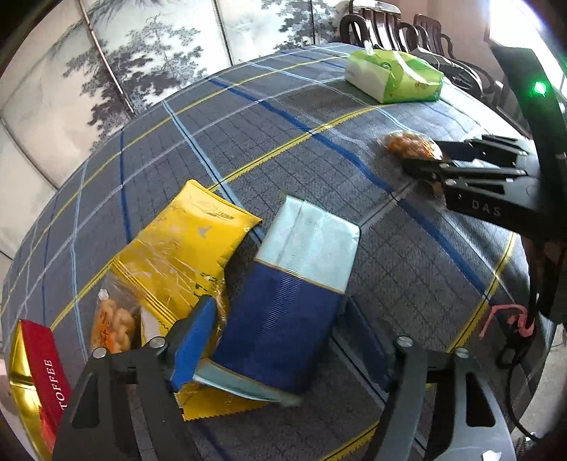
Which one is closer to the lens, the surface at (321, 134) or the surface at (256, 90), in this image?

The surface at (321, 134).

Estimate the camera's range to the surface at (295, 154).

That's 188 mm.

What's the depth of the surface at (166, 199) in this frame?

Looks like 184 mm.

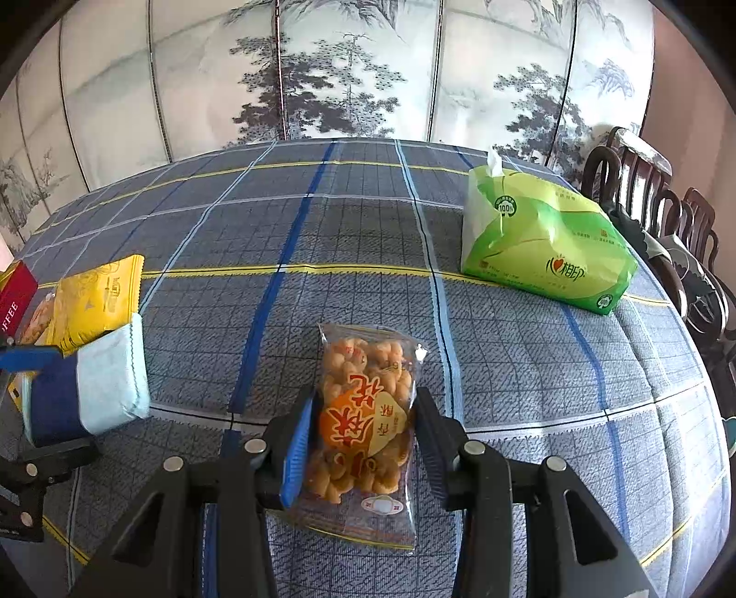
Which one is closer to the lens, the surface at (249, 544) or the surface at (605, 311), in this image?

The surface at (249, 544).

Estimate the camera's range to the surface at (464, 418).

That's 119 mm.

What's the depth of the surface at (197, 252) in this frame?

Looks like 199 mm.

